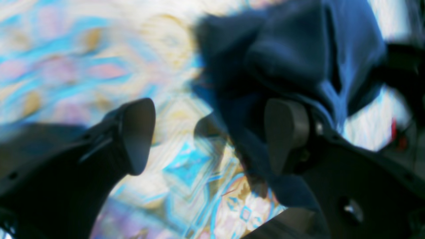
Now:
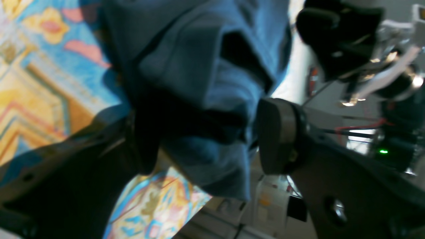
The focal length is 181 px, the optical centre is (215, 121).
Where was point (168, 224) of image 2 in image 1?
[255, 213]
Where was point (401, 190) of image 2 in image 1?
on the gripper
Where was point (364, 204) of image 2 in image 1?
on the gripper
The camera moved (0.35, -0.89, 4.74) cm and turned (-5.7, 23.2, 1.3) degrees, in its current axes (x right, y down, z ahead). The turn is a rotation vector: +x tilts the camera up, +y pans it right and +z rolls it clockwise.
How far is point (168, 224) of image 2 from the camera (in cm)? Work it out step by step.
Same point in image 1: (255, 213)
Lens distortion: small
With the camera's turn undone = (255, 213) rotated by (5.7, -23.2, -1.3) degrees = (182, 191)
Shift in y = 191 − 224 = -33 px
Pixels from centre = 191 − 121 = 70 px
Depth = (focal length × move down − pixels from centre × move ahead) ÷ shift = (181 × (-0.89) − 70 × 4.74) ÷ (-33) = (-161.09 − 331.8) ÷ (-33) = -492.89 ÷ (-33) = 14.9 cm
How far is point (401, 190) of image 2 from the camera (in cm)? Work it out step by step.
Same point in image 1: it moves with the camera, so can't triangulate
Depth by eye ≈ 4.9 cm
